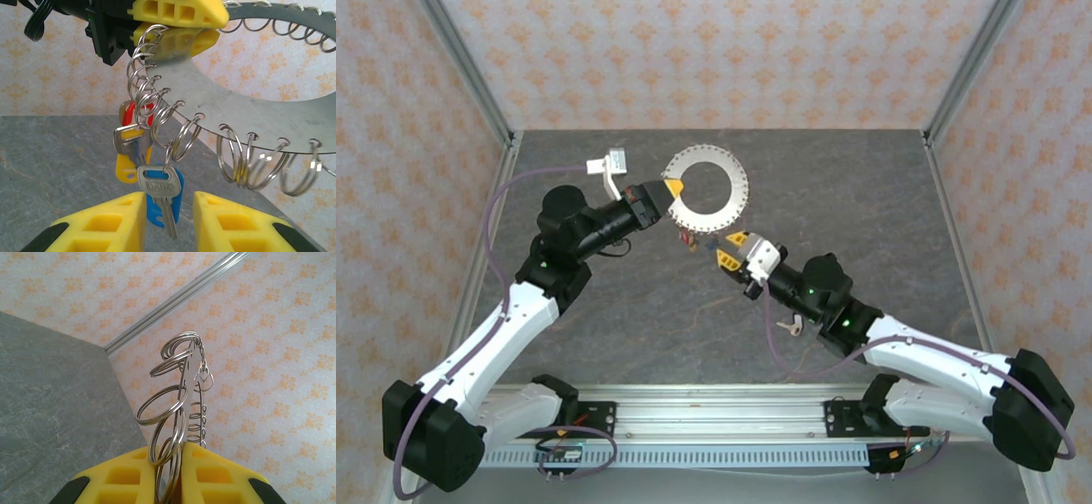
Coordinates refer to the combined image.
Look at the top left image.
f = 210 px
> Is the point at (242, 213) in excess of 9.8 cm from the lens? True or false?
false
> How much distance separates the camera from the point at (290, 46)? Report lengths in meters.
0.555 m
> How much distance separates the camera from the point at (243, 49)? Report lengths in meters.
0.661 m
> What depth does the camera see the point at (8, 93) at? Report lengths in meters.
0.570 m
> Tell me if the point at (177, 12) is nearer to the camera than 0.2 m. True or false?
true
